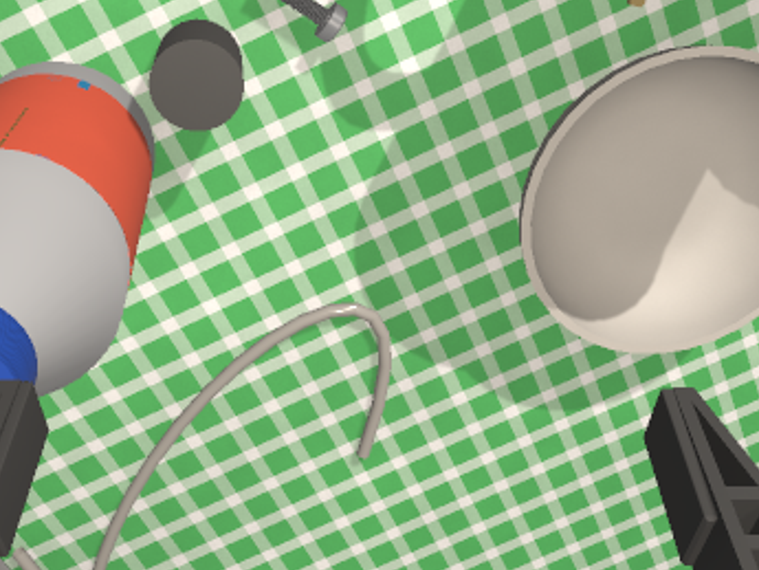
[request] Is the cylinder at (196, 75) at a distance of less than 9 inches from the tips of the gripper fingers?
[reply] Yes
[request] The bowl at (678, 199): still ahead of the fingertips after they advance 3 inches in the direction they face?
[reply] Yes
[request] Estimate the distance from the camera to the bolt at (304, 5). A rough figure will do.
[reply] 10 inches
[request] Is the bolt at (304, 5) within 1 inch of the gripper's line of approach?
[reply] Yes
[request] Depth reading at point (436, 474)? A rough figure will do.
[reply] 13 inches
